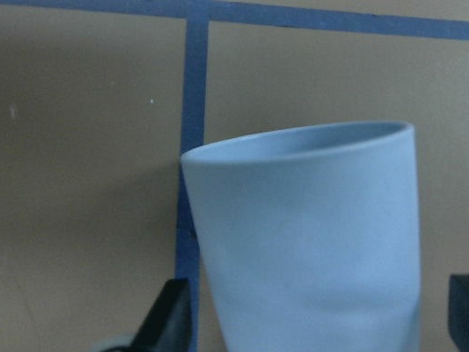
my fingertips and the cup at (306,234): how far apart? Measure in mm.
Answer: approx 22 millimeters
